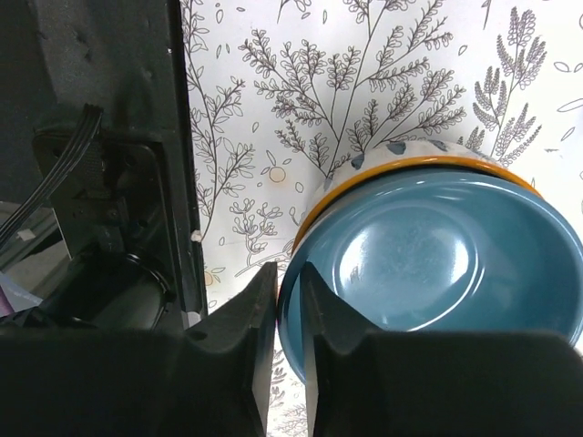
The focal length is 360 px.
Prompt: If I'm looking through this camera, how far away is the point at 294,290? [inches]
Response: I'd say 5.5 in.

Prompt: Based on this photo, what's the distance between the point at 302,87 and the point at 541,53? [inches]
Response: ~4.0 in

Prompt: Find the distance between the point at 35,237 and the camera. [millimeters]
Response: That's 237 mm.

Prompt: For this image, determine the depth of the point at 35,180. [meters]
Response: That's 0.207 m.

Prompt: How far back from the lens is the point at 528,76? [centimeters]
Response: 15.4 cm, roughly.

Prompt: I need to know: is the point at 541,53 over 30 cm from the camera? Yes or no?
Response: No

